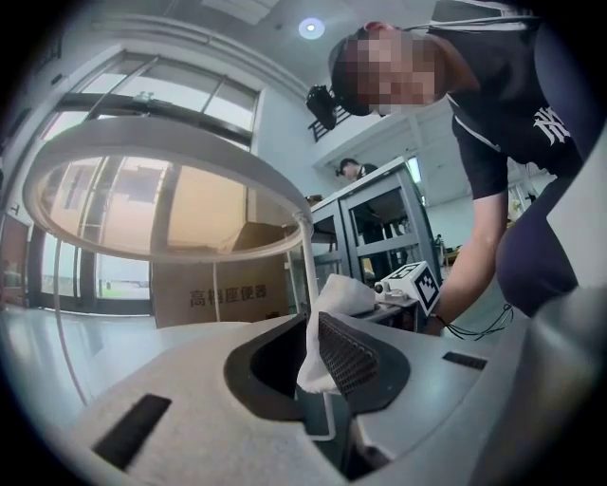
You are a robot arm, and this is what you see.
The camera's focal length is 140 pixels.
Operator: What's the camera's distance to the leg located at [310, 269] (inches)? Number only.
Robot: 8.1
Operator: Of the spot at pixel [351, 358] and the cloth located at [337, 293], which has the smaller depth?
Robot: spot at pixel [351, 358]
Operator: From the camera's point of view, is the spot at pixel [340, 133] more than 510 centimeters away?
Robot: no
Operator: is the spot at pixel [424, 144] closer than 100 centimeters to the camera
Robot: no
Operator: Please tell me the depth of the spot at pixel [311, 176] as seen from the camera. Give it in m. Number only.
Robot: 2.691
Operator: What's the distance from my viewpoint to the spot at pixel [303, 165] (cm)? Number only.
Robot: 257.2
